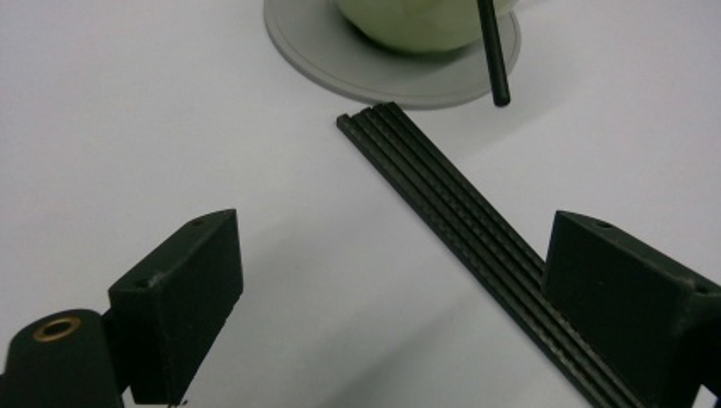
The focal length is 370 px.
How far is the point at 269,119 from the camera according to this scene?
0.181 meters

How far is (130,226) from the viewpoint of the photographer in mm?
147

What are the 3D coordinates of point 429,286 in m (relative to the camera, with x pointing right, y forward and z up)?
(0.029, 0.149, -0.034)

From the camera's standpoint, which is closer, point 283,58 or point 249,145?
point 249,145

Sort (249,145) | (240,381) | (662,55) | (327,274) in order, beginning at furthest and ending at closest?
(662,55), (249,145), (327,274), (240,381)

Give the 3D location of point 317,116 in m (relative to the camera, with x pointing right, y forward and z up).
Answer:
(-0.021, 0.185, 0.044)

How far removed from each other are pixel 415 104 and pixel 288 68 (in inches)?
2.82

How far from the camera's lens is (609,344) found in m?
0.075

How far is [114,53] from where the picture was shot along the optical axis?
0.628 feet

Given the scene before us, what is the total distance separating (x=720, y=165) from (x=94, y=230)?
307mm

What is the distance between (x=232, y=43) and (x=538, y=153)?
0.176 m

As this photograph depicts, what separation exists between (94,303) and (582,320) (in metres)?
0.154

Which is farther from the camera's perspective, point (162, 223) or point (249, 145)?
point (249, 145)

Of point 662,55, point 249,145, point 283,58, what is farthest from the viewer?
point 662,55

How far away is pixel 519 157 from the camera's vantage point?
18.7cm

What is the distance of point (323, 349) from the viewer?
133mm

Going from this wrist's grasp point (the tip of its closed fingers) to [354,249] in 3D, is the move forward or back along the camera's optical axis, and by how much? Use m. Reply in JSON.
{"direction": "forward", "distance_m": 0.040}

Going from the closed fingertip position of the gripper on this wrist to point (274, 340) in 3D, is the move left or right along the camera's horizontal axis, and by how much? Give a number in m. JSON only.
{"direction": "left", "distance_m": 0.041}

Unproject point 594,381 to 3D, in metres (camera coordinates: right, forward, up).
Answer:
(0.088, 0.136, -0.066)

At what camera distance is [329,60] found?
0.200 metres

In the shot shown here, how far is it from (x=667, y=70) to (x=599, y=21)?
55 mm

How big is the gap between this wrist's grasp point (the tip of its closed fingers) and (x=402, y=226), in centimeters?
4.8

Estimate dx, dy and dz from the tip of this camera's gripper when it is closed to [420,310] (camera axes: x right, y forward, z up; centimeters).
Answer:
(1.4, 3.1, -3.5)

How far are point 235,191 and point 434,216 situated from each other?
0.286 feet

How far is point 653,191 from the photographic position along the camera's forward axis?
0.185 metres

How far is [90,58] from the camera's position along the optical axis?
188mm

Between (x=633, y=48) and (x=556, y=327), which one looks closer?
(x=556, y=327)
